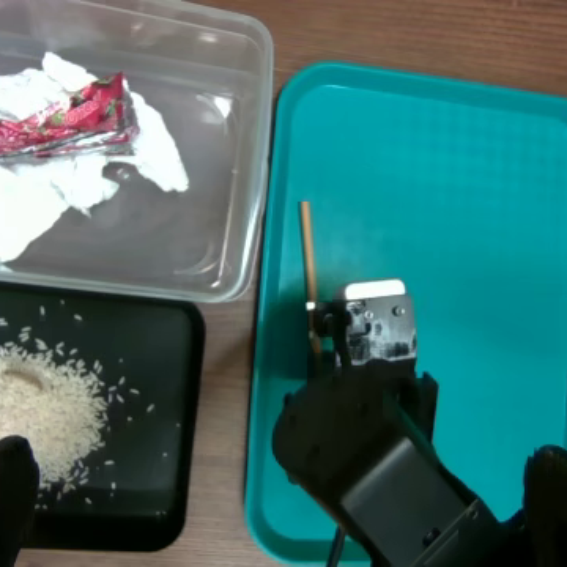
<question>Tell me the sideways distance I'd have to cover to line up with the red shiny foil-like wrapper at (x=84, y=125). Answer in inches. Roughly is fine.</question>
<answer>6 to the left</answer>
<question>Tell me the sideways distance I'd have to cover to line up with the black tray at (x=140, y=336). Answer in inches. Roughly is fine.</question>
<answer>5 to the left</answer>
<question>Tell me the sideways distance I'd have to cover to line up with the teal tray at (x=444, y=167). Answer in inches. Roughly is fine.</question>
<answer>6 to the right</answer>
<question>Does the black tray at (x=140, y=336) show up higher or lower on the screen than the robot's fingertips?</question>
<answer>higher</answer>
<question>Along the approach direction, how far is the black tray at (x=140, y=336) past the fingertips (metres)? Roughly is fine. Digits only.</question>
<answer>0.28</answer>
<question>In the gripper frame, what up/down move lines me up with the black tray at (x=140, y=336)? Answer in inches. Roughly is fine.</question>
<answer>6 down</answer>
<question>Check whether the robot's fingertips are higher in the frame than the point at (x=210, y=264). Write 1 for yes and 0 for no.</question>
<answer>0</answer>
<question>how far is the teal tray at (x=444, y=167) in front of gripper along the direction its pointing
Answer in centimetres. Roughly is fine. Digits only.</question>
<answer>38</answer>
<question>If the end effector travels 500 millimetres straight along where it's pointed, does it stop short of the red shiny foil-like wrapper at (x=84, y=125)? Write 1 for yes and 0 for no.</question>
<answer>0</answer>
